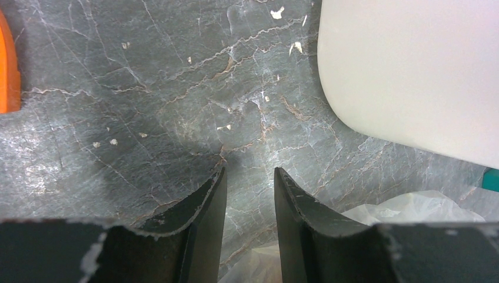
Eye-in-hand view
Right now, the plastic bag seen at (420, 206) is 9 in from the gripper tips.
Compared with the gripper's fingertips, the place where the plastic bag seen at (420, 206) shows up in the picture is lower.
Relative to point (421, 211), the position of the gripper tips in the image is higher.
